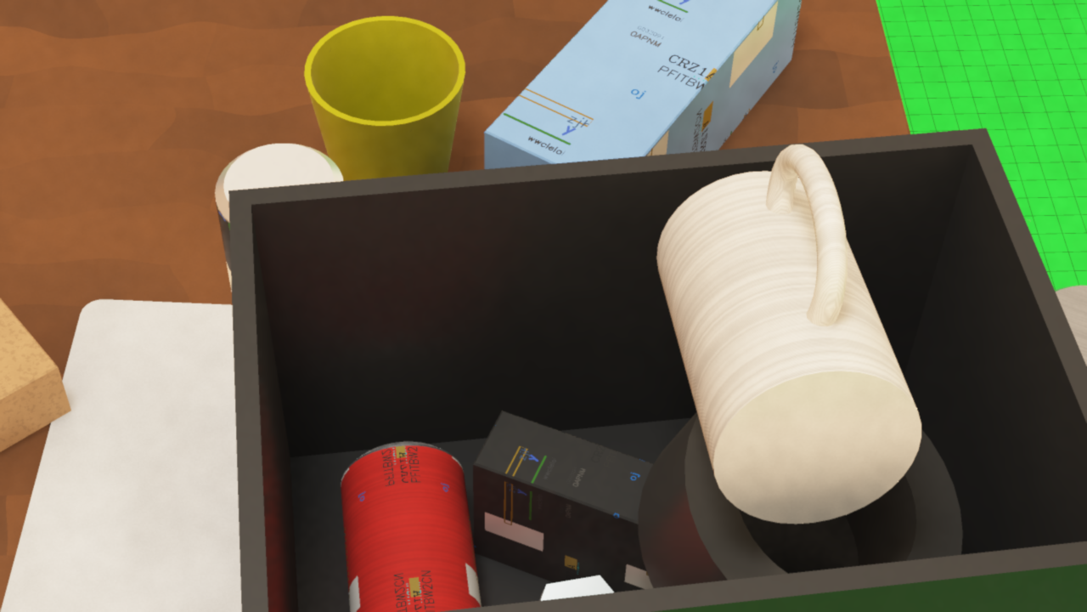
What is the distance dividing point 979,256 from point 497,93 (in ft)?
1.11

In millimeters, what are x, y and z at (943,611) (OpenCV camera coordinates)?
(133, 102, 585)

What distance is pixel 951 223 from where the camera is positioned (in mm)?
729

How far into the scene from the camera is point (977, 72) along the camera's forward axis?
6.923 ft

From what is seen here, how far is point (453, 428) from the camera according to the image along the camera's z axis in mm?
796

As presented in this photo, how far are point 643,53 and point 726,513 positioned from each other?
307 millimetres

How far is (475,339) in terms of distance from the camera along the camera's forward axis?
0.75 metres

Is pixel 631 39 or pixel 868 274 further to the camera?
pixel 631 39

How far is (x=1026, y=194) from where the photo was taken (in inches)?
78.06

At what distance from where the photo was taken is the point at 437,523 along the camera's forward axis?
71.6 centimetres

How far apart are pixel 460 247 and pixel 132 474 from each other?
20.2 cm

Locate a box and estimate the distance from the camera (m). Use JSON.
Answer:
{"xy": [559, 505], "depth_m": 0.709}

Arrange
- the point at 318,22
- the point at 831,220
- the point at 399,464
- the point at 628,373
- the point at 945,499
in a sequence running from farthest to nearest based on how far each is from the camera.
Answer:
the point at 318,22 > the point at 628,373 > the point at 399,464 > the point at 945,499 > the point at 831,220

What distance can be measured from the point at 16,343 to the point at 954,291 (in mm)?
414

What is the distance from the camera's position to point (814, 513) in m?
0.62

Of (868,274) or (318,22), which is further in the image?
(318,22)

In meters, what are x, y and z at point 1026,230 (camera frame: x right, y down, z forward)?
(0.183, -0.029, 0.667)

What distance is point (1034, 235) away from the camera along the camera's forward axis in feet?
6.37
